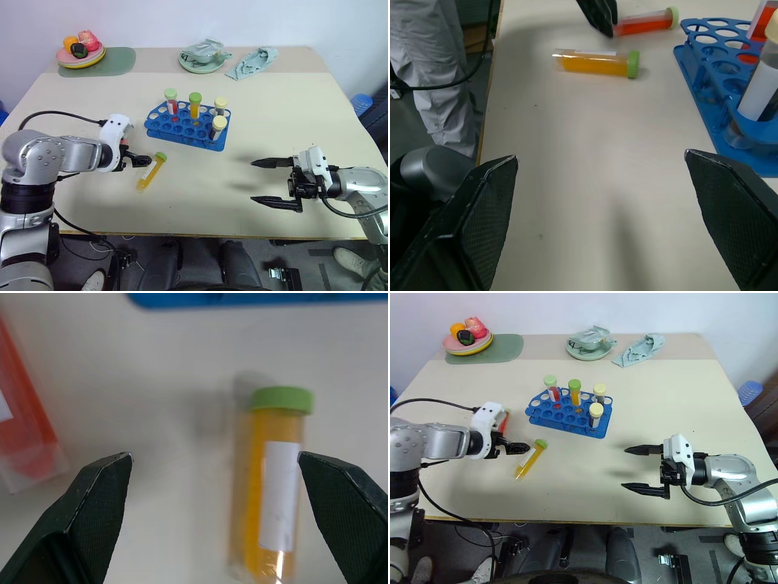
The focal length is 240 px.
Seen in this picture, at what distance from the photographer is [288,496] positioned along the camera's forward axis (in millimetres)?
127

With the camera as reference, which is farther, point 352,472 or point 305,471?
point 305,471

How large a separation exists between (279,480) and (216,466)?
0.121ft

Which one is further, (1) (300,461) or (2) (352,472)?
(1) (300,461)

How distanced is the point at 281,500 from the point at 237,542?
0.04 meters

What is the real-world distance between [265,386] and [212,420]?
0.135ft

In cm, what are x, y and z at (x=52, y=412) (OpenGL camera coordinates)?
(-7.7, 1.5, -12.7)

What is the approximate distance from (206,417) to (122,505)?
0.08 metres

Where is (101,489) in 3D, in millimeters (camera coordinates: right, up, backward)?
(-28, -15, -71)

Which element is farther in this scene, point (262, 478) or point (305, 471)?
point (262, 478)

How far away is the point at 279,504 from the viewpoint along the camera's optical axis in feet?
0.41

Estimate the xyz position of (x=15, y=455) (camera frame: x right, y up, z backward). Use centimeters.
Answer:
(-9.4, -0.9, -12.3)

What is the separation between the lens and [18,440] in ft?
0.40

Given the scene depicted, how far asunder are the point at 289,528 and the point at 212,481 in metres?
0.05

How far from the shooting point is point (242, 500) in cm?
14.7

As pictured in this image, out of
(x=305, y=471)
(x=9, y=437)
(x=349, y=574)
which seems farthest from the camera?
(x=9, y=437)

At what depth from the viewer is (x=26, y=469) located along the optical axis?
12.4cm

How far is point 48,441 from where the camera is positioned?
126 mm

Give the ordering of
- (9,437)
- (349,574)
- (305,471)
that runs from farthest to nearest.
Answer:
(9,437)
(305,471)
(349,574)

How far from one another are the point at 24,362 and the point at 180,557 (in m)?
0.14

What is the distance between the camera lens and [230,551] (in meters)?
0.14

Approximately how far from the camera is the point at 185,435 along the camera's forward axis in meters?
0.14

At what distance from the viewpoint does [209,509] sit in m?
0.14
